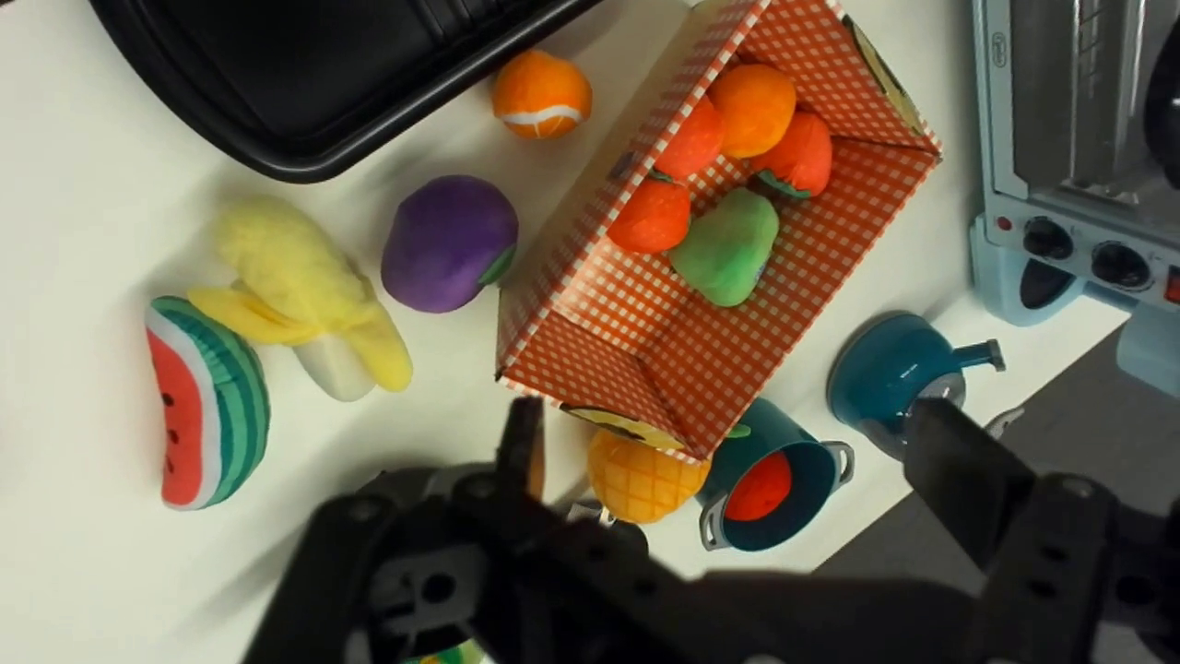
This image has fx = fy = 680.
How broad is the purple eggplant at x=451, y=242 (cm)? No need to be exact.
7 centimetres.
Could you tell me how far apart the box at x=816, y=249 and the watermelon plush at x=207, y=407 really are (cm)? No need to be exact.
39 centimetres.
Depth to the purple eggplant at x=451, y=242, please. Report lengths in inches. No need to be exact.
14 inches.
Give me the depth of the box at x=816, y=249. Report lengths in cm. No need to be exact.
47 centimetres.
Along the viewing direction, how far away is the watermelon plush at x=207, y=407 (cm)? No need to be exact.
37 centimetres.
